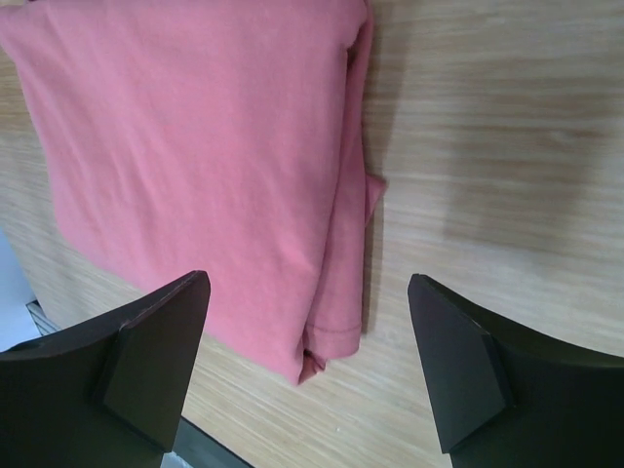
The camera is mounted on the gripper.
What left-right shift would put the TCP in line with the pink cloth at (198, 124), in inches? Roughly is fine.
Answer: Left: 2 inches
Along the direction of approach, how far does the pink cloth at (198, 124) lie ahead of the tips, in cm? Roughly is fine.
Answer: 8 centimeters
